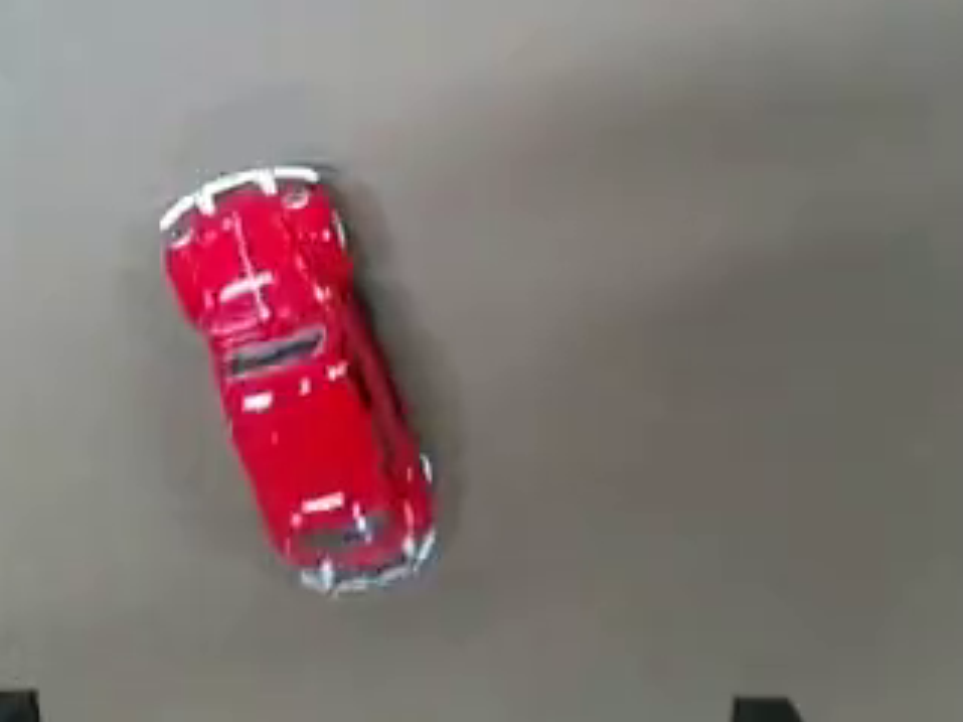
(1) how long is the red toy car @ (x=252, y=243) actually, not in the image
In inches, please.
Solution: 4.6
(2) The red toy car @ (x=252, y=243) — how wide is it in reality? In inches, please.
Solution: 1.6
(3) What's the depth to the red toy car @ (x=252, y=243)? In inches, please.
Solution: 11.5
